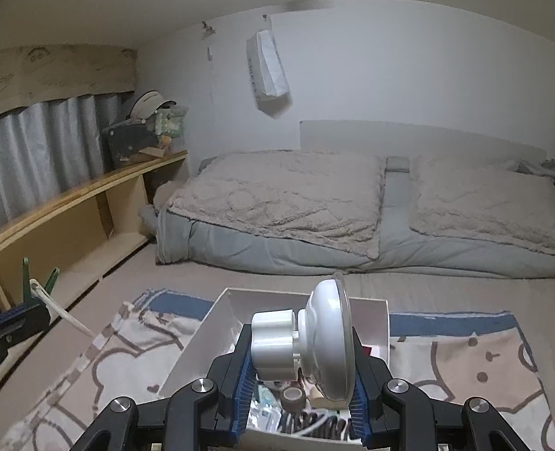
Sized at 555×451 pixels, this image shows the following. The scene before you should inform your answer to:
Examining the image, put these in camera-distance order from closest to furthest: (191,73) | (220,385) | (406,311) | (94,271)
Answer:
(220,385) < (406,311) < (94,271) < (191,73)

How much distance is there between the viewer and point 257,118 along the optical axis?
1.159 metres

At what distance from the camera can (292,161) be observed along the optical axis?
3.375ft

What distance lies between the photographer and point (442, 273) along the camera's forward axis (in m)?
0.707

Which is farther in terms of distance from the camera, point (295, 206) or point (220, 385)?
point (295, 206)

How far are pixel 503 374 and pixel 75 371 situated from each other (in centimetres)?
86.8

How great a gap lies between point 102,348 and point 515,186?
4.345ft

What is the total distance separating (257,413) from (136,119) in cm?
119.3

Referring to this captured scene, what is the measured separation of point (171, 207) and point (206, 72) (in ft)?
2.262

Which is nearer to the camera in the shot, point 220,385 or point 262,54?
point 220,385

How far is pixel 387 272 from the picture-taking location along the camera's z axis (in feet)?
2.523

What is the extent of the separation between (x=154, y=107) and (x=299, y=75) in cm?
61.2

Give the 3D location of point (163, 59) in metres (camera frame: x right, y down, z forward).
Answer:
(-0.583, -0.853, 1.139)

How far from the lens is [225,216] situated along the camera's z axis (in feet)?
2.852

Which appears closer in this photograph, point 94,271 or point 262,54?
point 94,271

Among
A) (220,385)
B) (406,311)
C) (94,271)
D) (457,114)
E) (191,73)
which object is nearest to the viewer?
(220,385)

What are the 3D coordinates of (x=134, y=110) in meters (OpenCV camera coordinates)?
(-0.643, -0.533, 1.054)

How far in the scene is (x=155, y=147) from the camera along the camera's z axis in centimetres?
108.7

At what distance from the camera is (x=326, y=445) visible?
0.771ft

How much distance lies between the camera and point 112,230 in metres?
1.138

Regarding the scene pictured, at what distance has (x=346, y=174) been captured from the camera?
928 millimetres

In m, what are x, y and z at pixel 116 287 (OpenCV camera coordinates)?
(-0.515, 0.179, 0.764)
